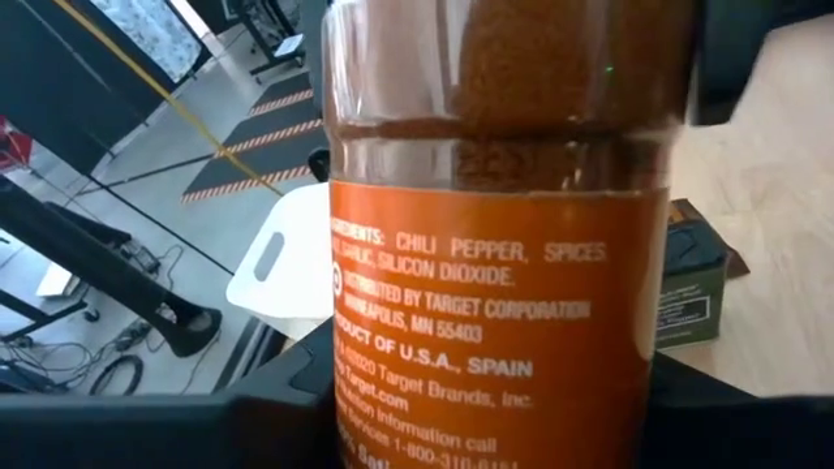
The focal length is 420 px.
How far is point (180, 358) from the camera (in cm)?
184.5
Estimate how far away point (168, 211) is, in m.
2.980
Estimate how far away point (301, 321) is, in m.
0.349
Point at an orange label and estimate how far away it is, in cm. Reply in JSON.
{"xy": [497, 285], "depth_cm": 4.7}
